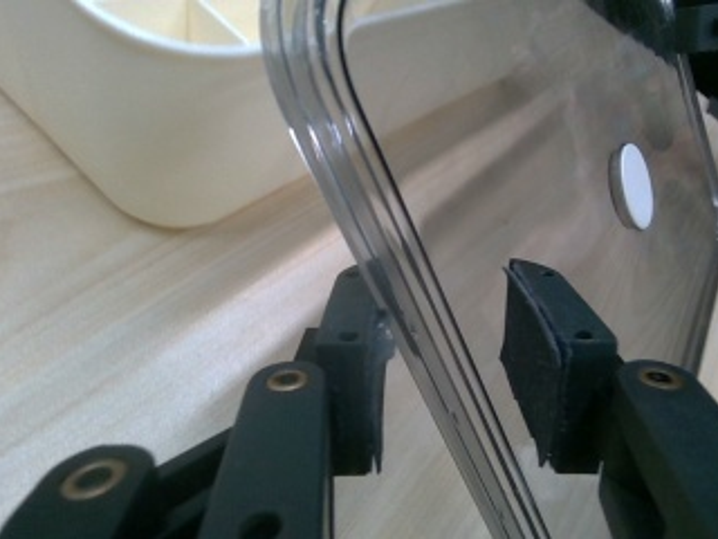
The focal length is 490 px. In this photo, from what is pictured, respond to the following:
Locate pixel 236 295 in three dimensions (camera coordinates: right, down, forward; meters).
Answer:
(-0.042, 0.009, 0.173)

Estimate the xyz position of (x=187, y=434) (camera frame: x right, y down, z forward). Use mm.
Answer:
(-49, 47, 143)

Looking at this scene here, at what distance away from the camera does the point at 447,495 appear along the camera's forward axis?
0.513ft

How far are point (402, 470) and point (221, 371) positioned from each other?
0.066 metres

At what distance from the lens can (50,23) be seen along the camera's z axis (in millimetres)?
126

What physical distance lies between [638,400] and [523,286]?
1.34 inches

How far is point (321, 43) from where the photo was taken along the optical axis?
2.91 inches

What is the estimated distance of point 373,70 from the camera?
11.9 cm

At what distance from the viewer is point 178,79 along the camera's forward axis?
118 mm

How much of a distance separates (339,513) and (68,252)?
4.60 inches

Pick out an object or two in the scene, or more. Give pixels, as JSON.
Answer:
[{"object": "lid", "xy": [550, 144]}]

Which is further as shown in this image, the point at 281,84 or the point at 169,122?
the point at 169,122

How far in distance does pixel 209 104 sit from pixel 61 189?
78mm

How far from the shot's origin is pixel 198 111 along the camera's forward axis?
12.9 centimetres

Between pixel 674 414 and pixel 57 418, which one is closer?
pixel 674 414

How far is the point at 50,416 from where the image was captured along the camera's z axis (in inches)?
5.33

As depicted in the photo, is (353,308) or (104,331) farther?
(104,331)

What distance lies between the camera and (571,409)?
0.074 m
